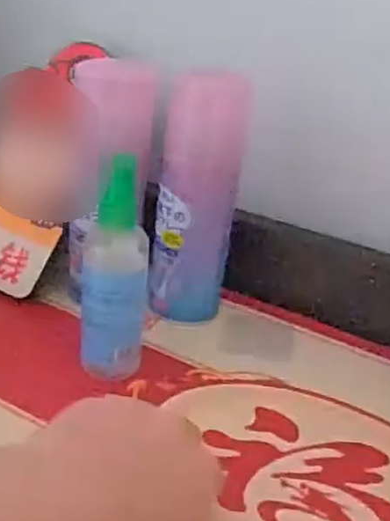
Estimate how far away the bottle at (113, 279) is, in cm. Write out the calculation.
Opposite edges: (117, 153), (116, 379)
True size ~ 13.5 cm
Size in the image = sqrt((117 - 116)**2 + (379 - 153)**2) = 226 px
Focal length ~ 700 px
Distance from the camera = focal length * true size / size in the image = 700 * 13.5 / 226 = 41.8 cm
